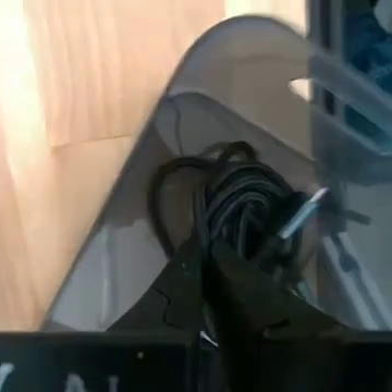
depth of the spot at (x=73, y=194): 17.7 cm
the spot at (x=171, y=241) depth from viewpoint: 19.7 cm
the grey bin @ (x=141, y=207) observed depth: 18.9 cm
